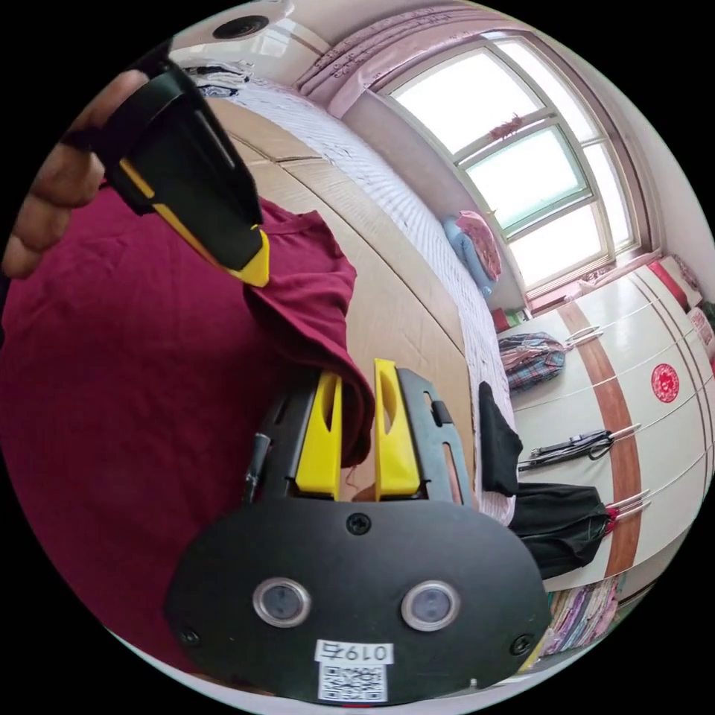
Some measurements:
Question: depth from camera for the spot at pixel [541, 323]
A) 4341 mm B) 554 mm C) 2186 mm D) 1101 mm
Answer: C)

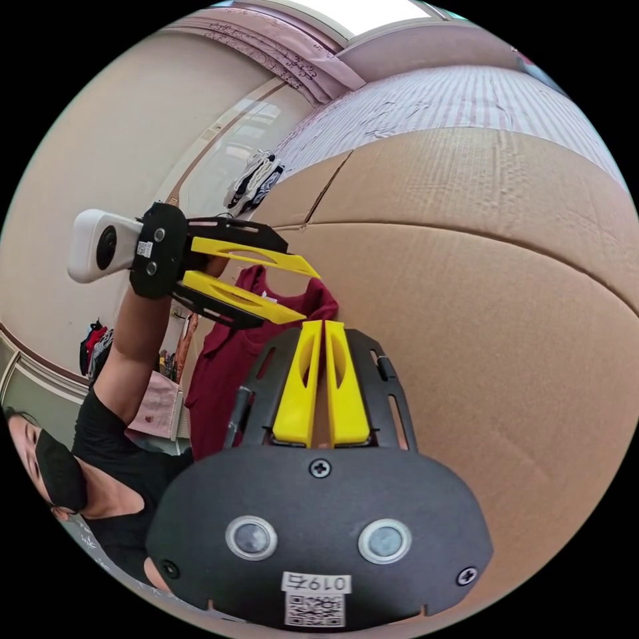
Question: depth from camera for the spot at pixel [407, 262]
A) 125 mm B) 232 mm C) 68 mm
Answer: B)

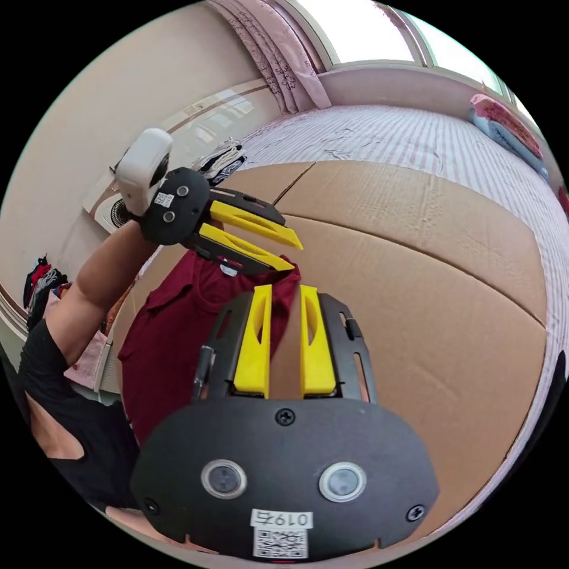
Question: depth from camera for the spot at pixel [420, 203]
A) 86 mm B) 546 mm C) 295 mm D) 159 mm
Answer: C)

